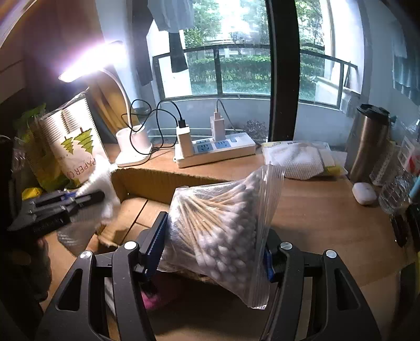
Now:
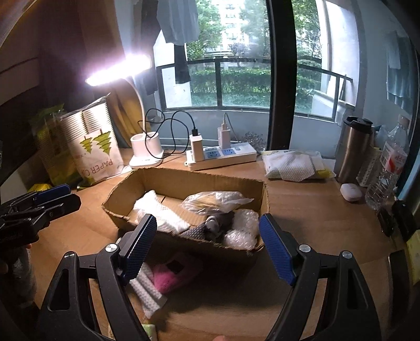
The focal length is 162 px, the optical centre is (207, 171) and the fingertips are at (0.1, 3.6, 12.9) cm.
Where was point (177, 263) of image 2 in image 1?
[152, 285]
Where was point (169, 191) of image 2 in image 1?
[151, 194]
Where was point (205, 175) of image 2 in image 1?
[188, 177]
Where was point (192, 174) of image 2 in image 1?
[173, 176]
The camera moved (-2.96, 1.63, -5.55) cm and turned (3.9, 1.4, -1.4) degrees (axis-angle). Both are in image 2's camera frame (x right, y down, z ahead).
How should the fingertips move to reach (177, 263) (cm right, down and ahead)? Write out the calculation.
Same point in image 1: (152, 285)
Lens distortion: too large to triangulate
Estimated depth ~ 18.8 cm
Right of the camera ~ -4.0 cm
Down from the camera ~ 12.2 cm
Offset = (right, down, depth) - fingertips = (-4.0, 12.2, 18.8) - (0.1, 3.6, 12.9) = (-4.1, 8.6, 5.9) cm
Between the fingers? no
